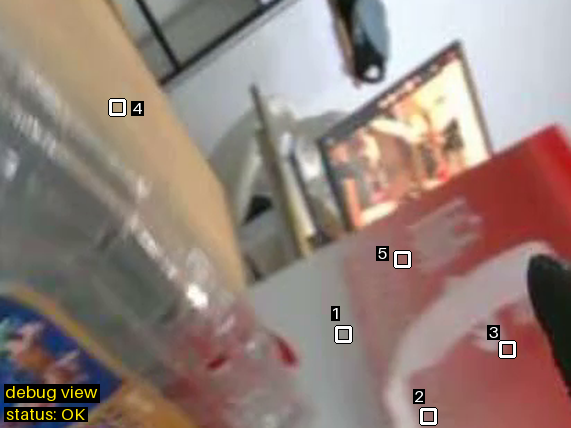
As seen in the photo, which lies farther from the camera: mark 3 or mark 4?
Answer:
mark 4
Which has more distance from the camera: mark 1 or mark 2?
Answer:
mark 1
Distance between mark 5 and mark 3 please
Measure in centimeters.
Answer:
8.4
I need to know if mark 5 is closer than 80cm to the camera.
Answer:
Yep
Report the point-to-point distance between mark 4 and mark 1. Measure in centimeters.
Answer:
29.2
